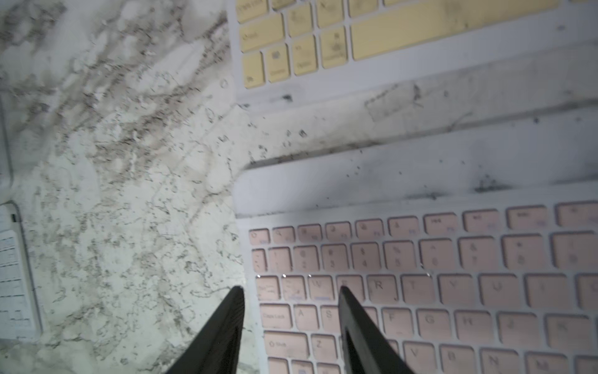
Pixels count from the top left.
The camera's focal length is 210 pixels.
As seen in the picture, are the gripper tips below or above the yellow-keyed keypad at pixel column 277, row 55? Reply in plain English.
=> In the picture, the gripper tips are below the yellow-keyed keypad at pixel column 277, row 55.
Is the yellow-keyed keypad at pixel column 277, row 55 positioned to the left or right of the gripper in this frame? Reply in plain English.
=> Easy: left.
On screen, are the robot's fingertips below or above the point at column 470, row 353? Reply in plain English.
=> The robot's fingertips appear above the point at column 470, row 353 in the photo.
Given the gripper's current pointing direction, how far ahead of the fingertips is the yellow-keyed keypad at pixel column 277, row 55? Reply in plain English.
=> About 8.9 cm, forward only.
